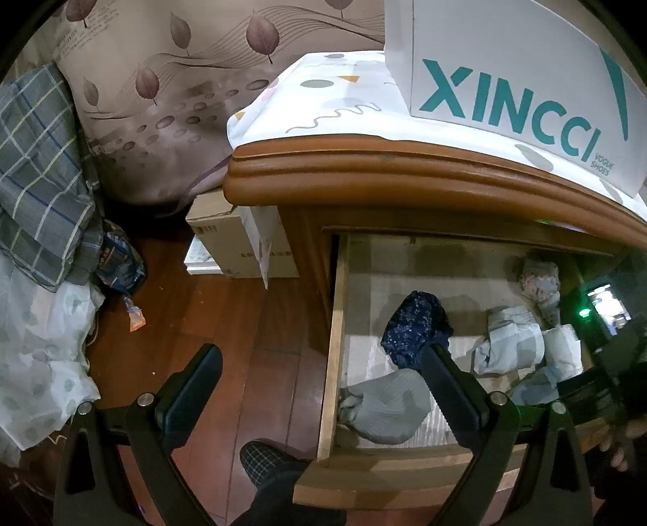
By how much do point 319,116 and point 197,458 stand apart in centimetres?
67.5

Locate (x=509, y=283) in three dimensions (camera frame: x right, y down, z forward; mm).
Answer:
(281, 27, 302)

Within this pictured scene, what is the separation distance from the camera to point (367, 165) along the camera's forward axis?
0.120 meters

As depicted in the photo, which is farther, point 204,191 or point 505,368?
point 204,191

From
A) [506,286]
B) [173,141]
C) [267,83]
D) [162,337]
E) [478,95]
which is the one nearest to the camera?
[478,95]

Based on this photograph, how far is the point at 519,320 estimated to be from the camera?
9.44 inches

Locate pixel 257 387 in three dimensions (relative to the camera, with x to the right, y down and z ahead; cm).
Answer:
(-14.9, 28.0, 50.1)

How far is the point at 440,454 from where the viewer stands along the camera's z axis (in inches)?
6.27

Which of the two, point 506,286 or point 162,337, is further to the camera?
point 162,337

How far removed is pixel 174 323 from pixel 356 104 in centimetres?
70.1

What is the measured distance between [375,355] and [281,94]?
0.954ft

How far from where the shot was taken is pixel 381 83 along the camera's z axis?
19.4 centimetres

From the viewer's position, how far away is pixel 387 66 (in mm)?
239

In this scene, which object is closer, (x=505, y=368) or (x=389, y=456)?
(x=389, y=456)

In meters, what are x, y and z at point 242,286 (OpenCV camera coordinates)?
(-0.222, 0.063, 0.656)

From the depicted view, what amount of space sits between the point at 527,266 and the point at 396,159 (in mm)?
319

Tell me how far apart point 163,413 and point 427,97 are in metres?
0.205

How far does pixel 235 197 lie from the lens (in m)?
0.137

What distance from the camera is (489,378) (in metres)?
0.235

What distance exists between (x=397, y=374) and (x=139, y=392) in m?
0.693

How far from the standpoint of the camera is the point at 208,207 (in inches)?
19.45

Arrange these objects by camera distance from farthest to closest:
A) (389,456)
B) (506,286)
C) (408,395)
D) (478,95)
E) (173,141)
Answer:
(173,141) → (506,286) → (408,395) → (389,456) → (478,95)

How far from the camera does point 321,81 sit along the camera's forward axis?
19.9cm
